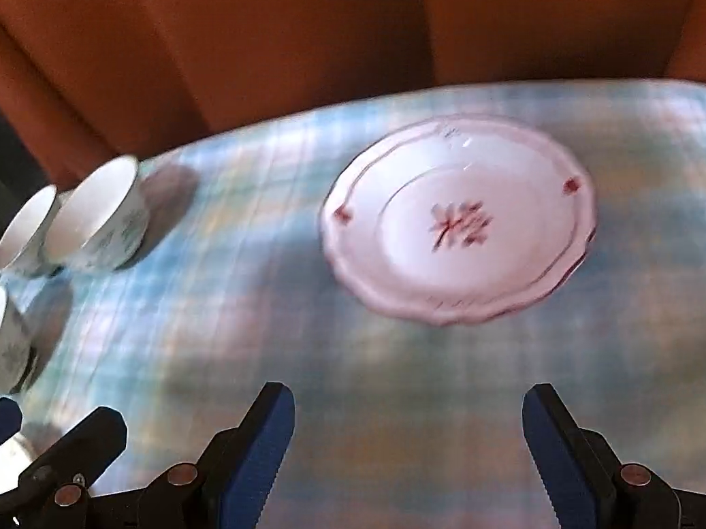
Operator: Is the small white bowl near (113, 218) or the pink-patterned plate near (461, 218) bigger in real life?
Robot: the pink-patterned plate
Operator: If the robot picked up the pink-patterned plate near (461, 218), would it need to carry it left or right to reach the small white bowl near (113, 218)?
Robot: left
